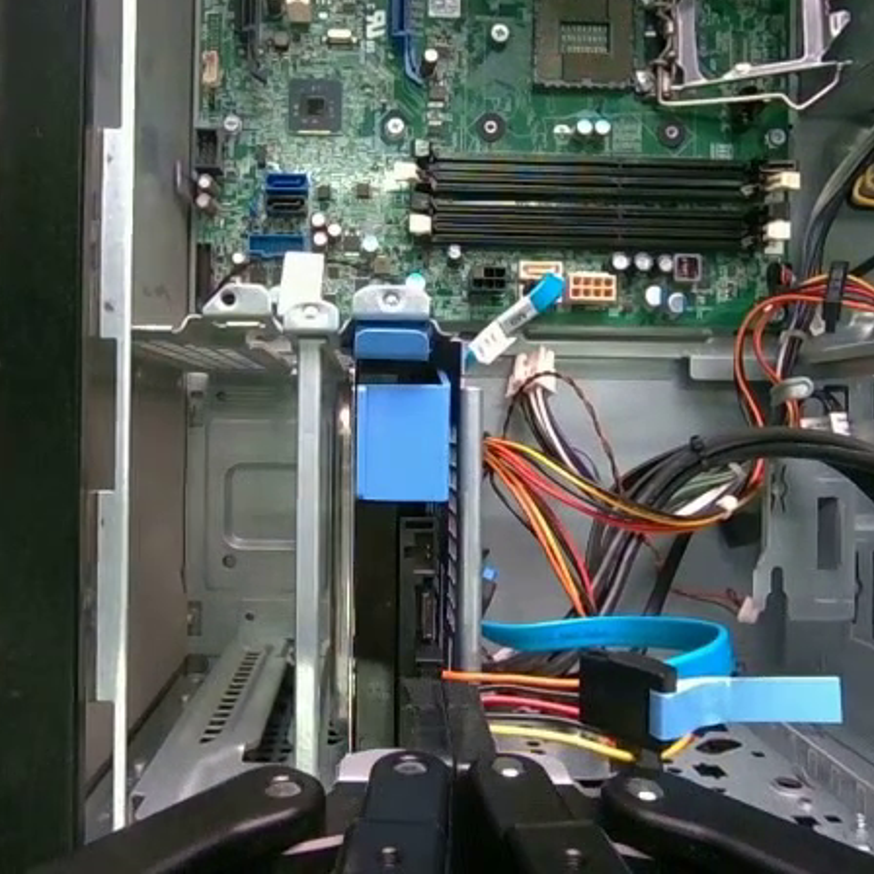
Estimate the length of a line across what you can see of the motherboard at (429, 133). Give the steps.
True span ≈ 24.1 cm
Opposite edges: (196, 133), (789, 133)
Span in pixels = 789 − 196 = 593 px
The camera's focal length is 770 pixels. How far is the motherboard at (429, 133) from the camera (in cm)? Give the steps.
Depth = focal length × true span ÷ span in pixels = 770 × 24.1 ÷ 593 = 31.3 cm
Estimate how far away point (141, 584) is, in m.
0.251
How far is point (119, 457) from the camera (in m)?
0.161
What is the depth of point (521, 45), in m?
0.314
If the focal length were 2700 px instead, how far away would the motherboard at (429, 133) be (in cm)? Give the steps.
Depth = focal length × true span ÷ span in pixels = 2700 × 24.1 ÷ 593 = 109.7 cm
